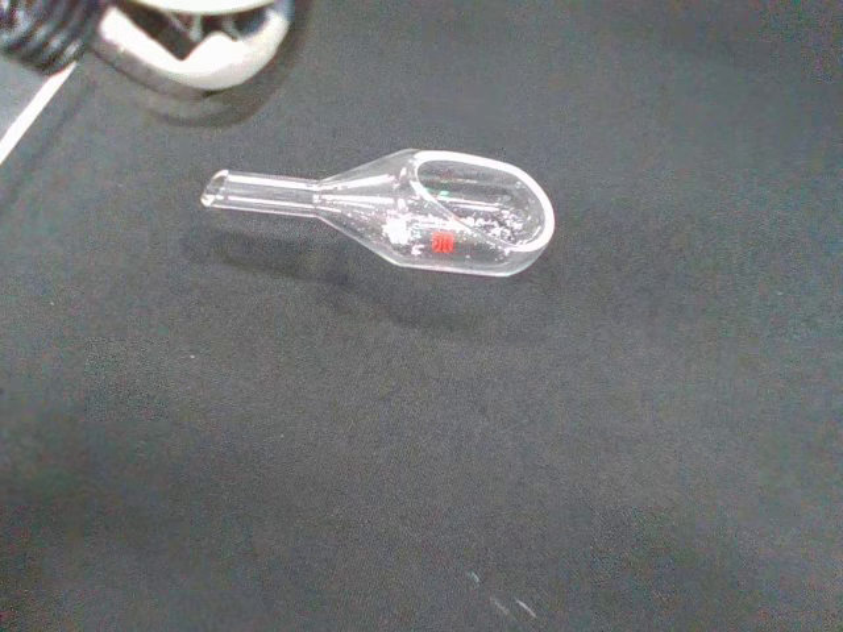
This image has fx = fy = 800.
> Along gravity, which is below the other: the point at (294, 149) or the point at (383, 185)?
The point at (294, 149) is lower.
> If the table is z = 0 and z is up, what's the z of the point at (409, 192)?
It's 0.9 in up.
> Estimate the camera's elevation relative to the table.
It's 8.1 in up.
